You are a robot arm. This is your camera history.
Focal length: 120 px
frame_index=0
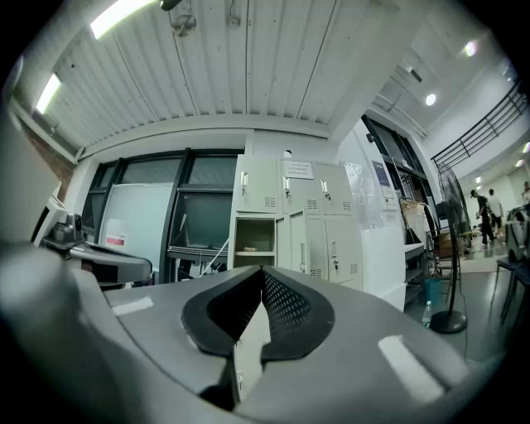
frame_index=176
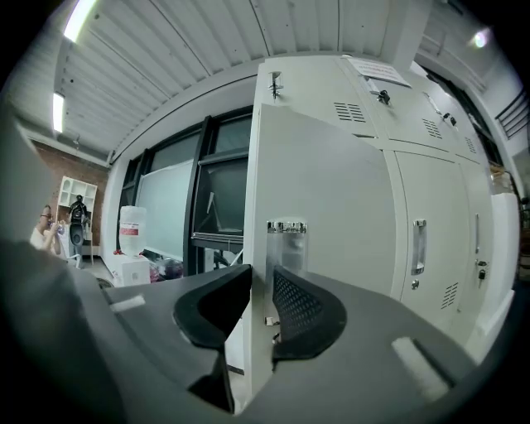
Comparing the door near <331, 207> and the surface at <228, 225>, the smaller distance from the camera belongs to the door near <331, 207>.
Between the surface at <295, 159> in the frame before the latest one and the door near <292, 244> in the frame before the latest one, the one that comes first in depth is the door near <292, 244> in the frame before the latest one.
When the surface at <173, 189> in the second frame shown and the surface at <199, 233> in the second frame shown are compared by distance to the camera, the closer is the surface at <199, 233> in the second frame shown.
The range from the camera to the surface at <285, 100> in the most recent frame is 0.8 feet.
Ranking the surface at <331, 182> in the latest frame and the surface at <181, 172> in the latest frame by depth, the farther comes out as the surface at <181, 172> in the latest frame.
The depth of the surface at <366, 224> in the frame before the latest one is 3.5 feet.
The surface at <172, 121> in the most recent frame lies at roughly 4.4 feet from the camera.
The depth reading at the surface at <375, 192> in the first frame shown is 4.0 feet.
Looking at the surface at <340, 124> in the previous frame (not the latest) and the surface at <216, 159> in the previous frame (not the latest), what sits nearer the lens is the surface at <340, 124> in the previous frame (not the latest).
